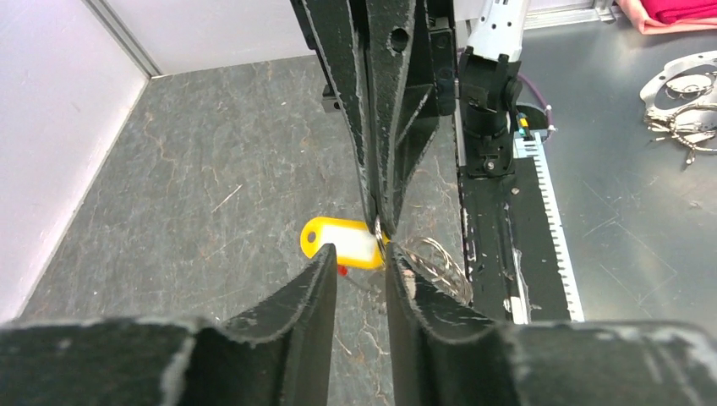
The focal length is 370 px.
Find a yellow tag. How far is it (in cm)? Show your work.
Position in the image: (344, 233)
Endpoints: (339, 264), (344, 220)
Apparent span = √((344 − 339)² + (264 − 220)²) = 44 px
Actual span ≈ 2.1 cm
Distance from the camera = focal length × actual span / apparent span = 370 × 2.1 / 44 = 17.7 cm
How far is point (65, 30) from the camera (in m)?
0.709
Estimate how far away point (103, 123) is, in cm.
78.1
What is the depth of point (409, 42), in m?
0.147
